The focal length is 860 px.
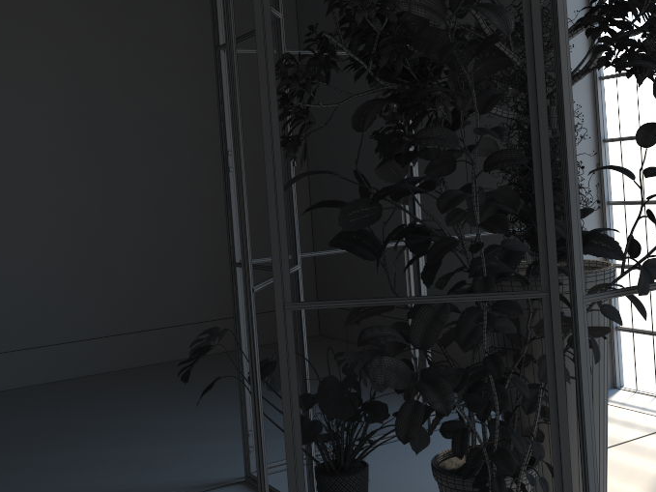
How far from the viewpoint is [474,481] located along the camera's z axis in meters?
3.02

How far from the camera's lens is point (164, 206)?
25.9 ft

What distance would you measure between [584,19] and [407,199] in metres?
1.04

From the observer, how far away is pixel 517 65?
348 cm

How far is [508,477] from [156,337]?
16.8ft

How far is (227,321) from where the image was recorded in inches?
324

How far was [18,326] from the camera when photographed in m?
7.31

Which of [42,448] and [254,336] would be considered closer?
[254,336]

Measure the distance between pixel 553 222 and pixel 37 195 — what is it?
5849 mm

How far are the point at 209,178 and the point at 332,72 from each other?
1.54 metres

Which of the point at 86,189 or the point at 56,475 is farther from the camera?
the point at 86,189

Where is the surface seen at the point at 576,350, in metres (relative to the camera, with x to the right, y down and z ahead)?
(0.71, 0.30, 2.44)

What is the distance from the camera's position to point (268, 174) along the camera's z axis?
2530 mm

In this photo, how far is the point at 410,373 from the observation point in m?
2.61

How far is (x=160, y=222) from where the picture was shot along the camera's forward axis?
310 inches

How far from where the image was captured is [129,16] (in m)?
7.67

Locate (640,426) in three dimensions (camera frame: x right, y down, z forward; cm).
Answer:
(179, 104, 493)

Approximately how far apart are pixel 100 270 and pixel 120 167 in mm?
920

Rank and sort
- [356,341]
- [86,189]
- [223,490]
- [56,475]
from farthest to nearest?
1. [356,341]
2. [86,189]
3. [56,475]
4. [223,490]

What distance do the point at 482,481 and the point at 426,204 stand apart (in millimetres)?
4074

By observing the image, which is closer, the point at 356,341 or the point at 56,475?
the point at 56,475

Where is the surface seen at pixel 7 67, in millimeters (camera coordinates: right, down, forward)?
(-2679, -1496, 7184)

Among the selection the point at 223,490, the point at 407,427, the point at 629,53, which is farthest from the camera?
the point at 223,490
